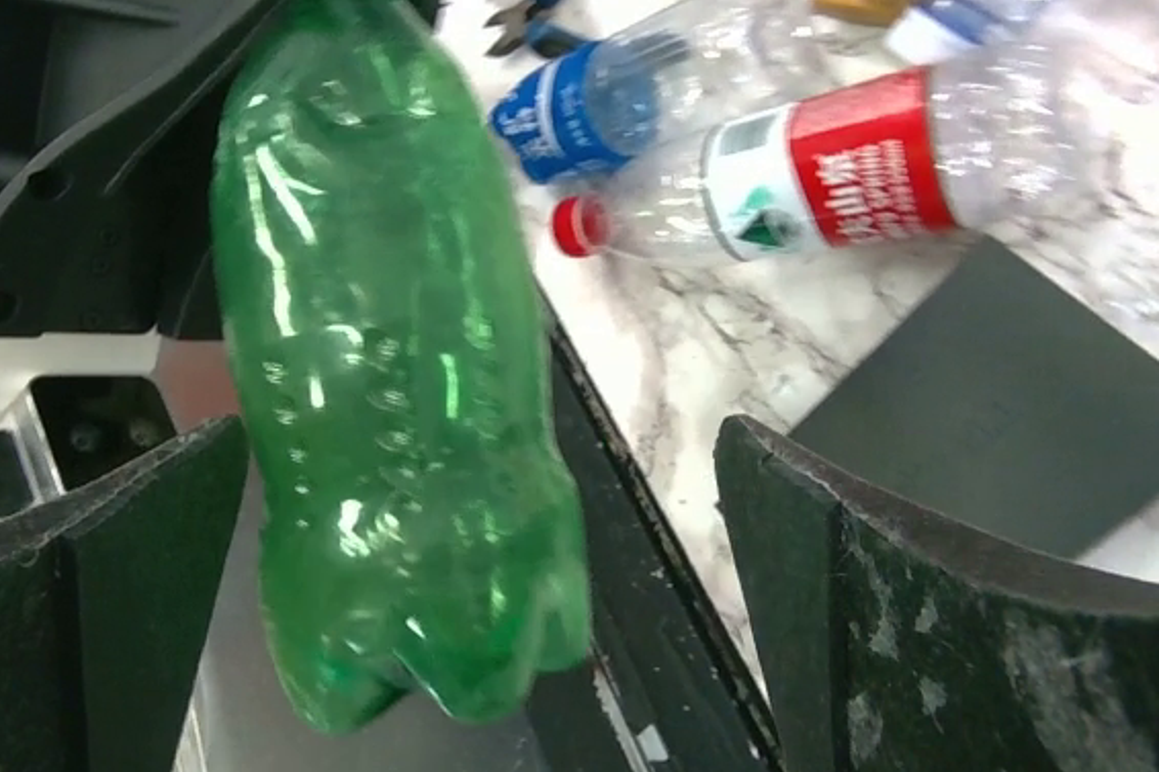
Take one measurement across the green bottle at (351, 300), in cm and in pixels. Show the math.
Physical size ≈ 5.6 cm
Endpoints: (224, 318), (531, 276)
Apparent size = √((531 - 224)² + (318 - 276)²) = 310 px
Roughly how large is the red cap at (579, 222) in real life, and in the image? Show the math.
Physical size ≈ 3.1 cm
Endpoints: (579, 197), (579, 256)
Apparent size = 256 - 197 = 59 px
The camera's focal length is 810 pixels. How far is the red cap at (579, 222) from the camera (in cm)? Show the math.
Distance from the camera = focal length · physical size / apparent size = 810 · 3.1 / 59 = 42.6 cm
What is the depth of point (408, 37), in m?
0.151
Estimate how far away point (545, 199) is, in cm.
48.8
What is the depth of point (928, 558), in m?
0.077
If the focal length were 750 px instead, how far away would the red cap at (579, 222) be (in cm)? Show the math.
Distance from the camera = focal length · physical size / apparent size = 750 · 3.1 / 59 = 39.4 cm
